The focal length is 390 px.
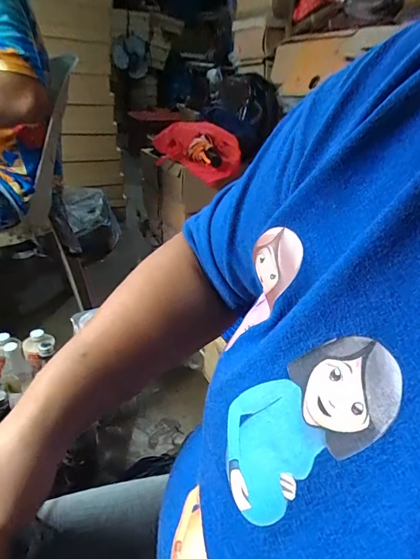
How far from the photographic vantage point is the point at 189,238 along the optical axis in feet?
1.119

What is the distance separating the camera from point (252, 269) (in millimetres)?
284

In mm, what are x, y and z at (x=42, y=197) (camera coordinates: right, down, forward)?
(-410, -201, 964)

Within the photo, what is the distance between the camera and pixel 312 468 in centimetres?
15.6

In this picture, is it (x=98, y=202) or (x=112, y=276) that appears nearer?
(x=112, y=276)

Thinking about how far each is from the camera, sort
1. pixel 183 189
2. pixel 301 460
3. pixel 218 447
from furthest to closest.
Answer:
pixel 183 189, pixel 218 447, pixel 301 460

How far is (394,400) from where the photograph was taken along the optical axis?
0.491ft

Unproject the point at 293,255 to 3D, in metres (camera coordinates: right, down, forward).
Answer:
(0.044, -0.013, 0.207)

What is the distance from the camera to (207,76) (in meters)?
2.335

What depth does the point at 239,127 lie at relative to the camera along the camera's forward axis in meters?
1.167

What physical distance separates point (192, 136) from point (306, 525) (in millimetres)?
1054

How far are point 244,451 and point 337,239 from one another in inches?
4.31

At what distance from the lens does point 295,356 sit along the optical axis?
6.89 inches

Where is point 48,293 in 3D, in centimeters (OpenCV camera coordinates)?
(-56.1, 4.9, 136.5)

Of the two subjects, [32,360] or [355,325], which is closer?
[355,325]

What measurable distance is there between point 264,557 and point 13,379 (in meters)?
0.874

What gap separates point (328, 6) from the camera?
1.041 m

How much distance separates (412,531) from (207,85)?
2.509 m

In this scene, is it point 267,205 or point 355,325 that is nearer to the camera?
point 355,325

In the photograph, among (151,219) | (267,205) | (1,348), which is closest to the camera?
(267,205)

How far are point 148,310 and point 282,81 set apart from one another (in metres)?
0.955

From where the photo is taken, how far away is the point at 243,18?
3.706 ft

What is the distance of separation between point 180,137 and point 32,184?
408 mm
